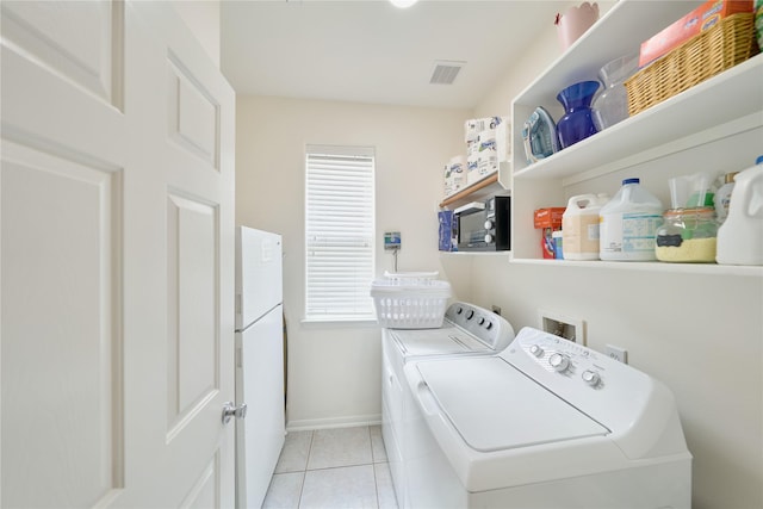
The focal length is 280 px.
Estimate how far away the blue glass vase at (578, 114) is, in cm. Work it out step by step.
Edge pixels: (578, 82), (577, 142)
Physical size ≈ 22.1 cm
Size in pixels = √((578 − 577)² + (142 − 82)²) = 60 px
Distance = focal length × physical size ÷ size in pixels = 280 × 22.1 ÷ 60 = 103.1 cm
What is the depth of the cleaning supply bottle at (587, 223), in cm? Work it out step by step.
Edge pixels: (587, 193), (577, 261)
Physical size ≈ 23.2 cm
Size in pixels = √((587 − 577)² + (261 − 193)²) = 69 px
Distance = focal length × physical size ÷ size in pixels = 280 × 23.2 ÷ 69 = 94.1 cm
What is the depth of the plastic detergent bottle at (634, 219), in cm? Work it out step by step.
Edge pixels: (631, 177), (631, 262)
Physical size ≈ 24.4 cm
Size in pixels = 262 − 177 = 85 px
Distance = focal length × physical size ÷ size in pixels = 280 × 24.4 ÷ 85 = 80.4 cm
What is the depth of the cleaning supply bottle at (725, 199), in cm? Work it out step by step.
Edge pixels: (732, 171), (719, 223)
Physical size ≈ 12.4 cm
Size in pixels = √((732 − 719)² + (223 − 171)²) = 54 px
Distance = focal length × physical size ÷ size in pixels = 280 × 12.4 ÷ 54 = 64.3 cm
